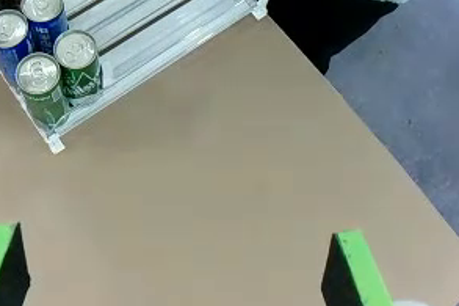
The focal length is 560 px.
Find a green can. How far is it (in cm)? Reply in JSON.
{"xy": [75, 49], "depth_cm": 65.0}
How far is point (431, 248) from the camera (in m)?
0.719
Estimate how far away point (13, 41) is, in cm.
64.8
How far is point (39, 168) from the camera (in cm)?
73.5
